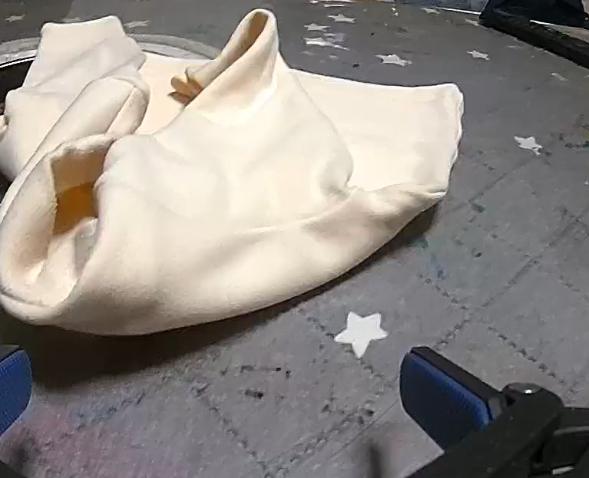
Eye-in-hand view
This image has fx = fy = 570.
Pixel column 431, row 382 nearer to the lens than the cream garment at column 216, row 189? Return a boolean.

true

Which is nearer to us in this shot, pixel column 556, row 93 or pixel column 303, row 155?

pixel column 303, row 155

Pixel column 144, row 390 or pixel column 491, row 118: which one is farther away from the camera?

pixel column 491, row 118

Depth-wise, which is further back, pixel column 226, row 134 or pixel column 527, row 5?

pixel column 527, row 5

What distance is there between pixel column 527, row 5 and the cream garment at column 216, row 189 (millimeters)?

1716mm

